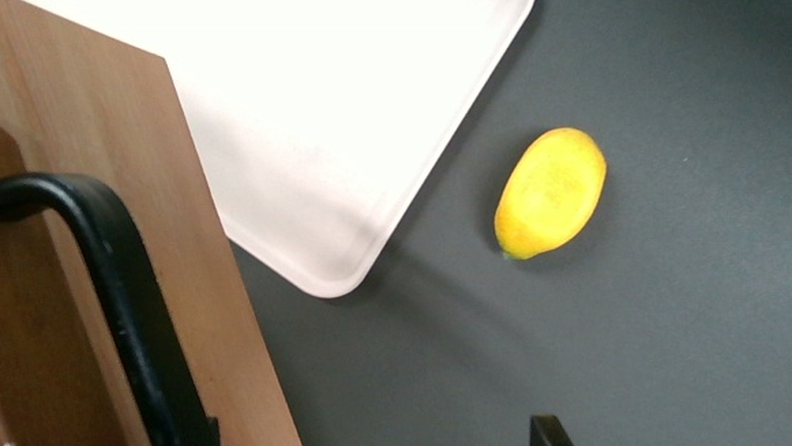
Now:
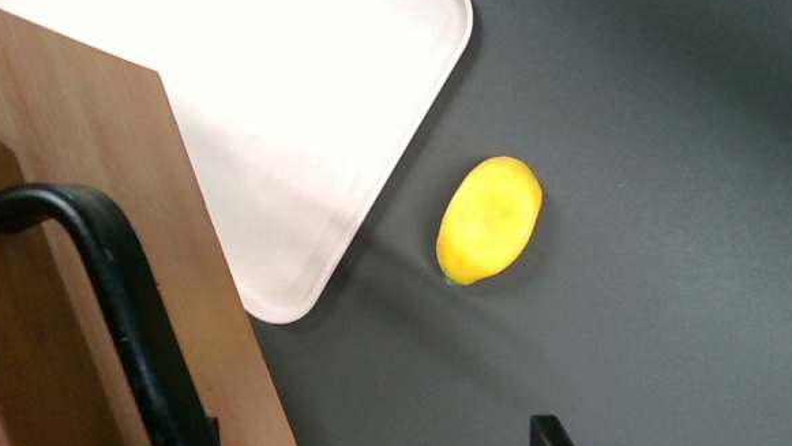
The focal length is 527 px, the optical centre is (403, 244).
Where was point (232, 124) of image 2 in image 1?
[281, 94]
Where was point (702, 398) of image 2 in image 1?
[763, 380]
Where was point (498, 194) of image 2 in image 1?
[563, 165]
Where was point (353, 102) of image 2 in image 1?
[408, 72]
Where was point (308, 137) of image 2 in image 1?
[360, 107]
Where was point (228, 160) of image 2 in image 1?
[276, 130]
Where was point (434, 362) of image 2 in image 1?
[485, 339]
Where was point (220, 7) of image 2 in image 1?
out of view
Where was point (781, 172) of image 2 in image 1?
out of view
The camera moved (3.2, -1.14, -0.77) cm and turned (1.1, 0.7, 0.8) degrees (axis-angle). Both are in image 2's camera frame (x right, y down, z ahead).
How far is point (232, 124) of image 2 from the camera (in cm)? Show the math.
In image 1: (281, 94)
Lens distortion: small
Without the rotation = (281, 94) rotated by (-1.1, -0.7, -0.8) degrees = (273, 106)
Shift in x = 273 - 232 = 41 px
Pixels from centre = 273 - 403 = -130 px
Depth = (focal length * move right - pixels from centre * move ahead) / shift = (527 * 3.2 - (-130) * (-0.77)) / 41 = (1686.4 - 100.1) / 41 = 1586.3 / 41 = 38.7 cm
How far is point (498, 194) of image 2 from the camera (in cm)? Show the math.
In image 1: (563, 165)
Lens distortion: small
Without the rotation = (563, 165) rotated by (-1.1, -0.7, -0.8) degrees = (555, 173)
Shift in x = 555 - 498 = 57 px
Pixels from centre = 555 - 403 = 152 px
Depth = (focal length * move right - pixels from centre * move ahead) / shift = (527 * 3.2 - 152 * (-0.77)) / 57 = (1686.4 - (-117.04)) / 57 = 1803.44 / 57 = 31.6 cm
